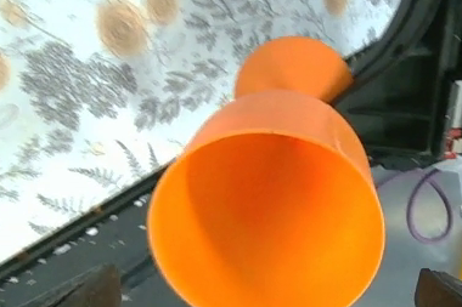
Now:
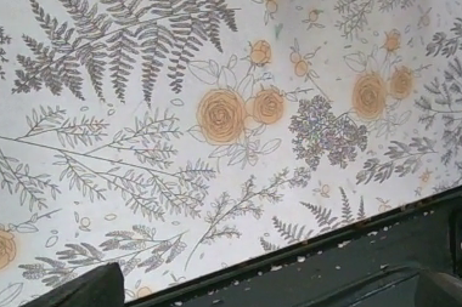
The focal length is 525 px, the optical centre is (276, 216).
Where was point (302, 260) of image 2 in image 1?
[93, 232]
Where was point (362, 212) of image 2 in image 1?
[155, 160]
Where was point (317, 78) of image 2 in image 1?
[42, 21]
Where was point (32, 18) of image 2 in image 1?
out of view
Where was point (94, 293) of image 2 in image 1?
on the gripper
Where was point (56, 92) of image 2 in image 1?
out of view
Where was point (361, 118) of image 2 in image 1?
[119, 55]
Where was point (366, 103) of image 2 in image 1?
[120, 37]
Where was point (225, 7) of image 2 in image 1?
out of view
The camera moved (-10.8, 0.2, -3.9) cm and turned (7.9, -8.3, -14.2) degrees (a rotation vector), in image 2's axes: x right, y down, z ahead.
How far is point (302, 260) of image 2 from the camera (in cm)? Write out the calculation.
Same point in image 1: (93, 232)
Lens distortion: small
Corrected for the turn = (93, 232) rotated by (-7.9, 8.3, 14.2) degrees = (166, 267)
Shift in x = 166 - 302 = -136 px
Pixels from centre = 166 - 276 = -110 px
Depth = (focal length * move right - pixels from centre * move ahead) / shift = (525 * (-10.8) - (-110) * (-3.9)) / (-136) = (-5670 - 429) / (-136) = -6099 / (-136) = 44.8 cm
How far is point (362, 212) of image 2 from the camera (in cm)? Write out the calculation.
Same point in image 1: (155, 160)
Lens distortion: small
Corrected for the turn = (155, 160) rotated by (-7.9, 8.3, 14.2) degrees = (241, 215)
Shift in x = 241 - 362 = -121 px
Pixels from centre = 241 - 276 = -35 px
Depth = (focal length * move right - pixels from centre * move ahead) / shift = (525 * (-10.8) - (-35) * (-3.9)) / (-121) = (-5670 - 136.5) / (-121) = -5806.5 / (-121) = 48.0 cm
